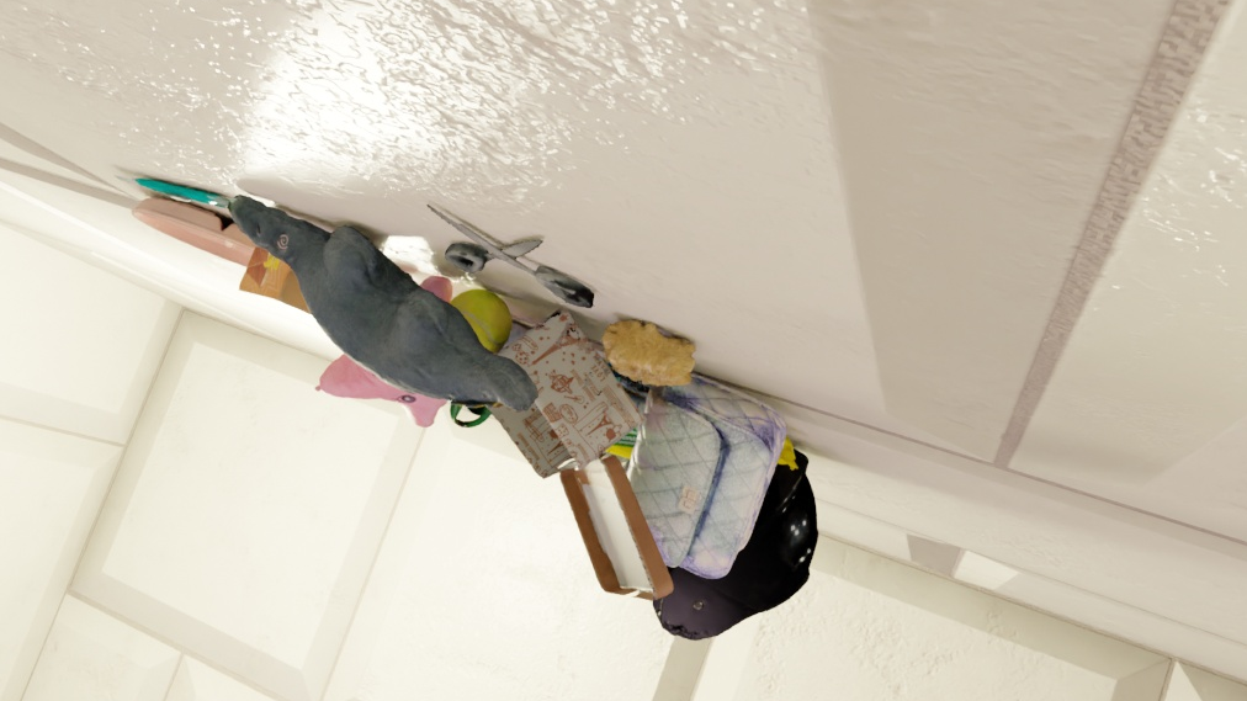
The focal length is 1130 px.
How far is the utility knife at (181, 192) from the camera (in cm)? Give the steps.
Edge pixels: (132, 180), (230, 203)
Actual span parallel to the image plane: about 10.1 cm
Span in pixels = sqrt((230 - 132)^2 + (203 - 180)^2) = 101 px
Depth = focal length * actual span / span in pixels = 1130 * 10.1 / 101 = 113.0 cm
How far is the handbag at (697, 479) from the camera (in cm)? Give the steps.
Edge pixels: (733, 391), (668, 567)
Actual span parallel to the image plane: about 18.3 cm
Span in pixels = sqrt((733 - 668)^2 + (567 - 391)^2) = 188 px
Depth = focal length * actual span / span in pixels = 1130 * 18.3 / 188 = 110.0 cm
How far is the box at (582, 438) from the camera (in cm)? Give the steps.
Edge pixels: (512, 338), (670, 592)
Actual span parallel to the image plane: about 28.0 cm
Span in pixels = sqrt((670 - 512)^2 + (592 - 338)^2) = 299 px
Depth = focal length * actual span / span in pixels = 1130 * 28.0 / 299 = 105.8 cm
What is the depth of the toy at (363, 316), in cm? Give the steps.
Edge pixels: (242, 195), (509, 408)
Actual span parallel to the image plane: about 30.2 cm
Span in pixels = sqrt((509 - 242)^2 + (408 - 195)^2) = 342 px
Depth = focal length * actual span / span in pixels = 1130 * 30.2 / 342 = 99.8 cm
